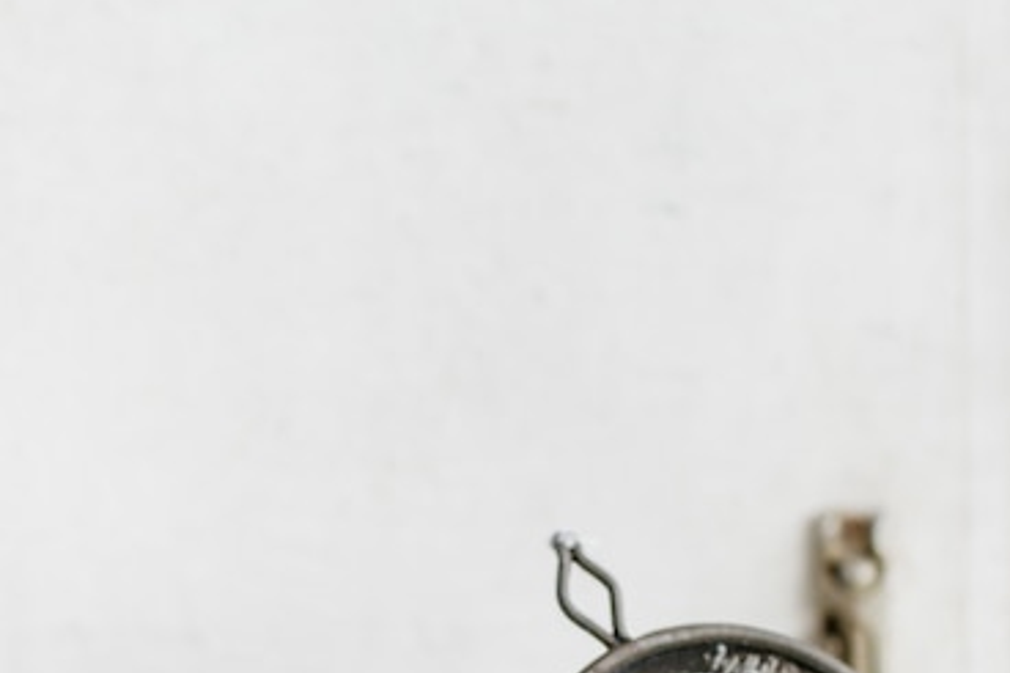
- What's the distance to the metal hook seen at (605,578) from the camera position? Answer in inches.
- about 27 in
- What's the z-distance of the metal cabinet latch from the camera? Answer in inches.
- about 33 in
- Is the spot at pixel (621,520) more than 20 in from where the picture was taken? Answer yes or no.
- yes
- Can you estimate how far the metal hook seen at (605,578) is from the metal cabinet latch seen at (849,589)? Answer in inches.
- about 6 in
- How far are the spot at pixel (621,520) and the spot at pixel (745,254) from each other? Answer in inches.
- about 3 in
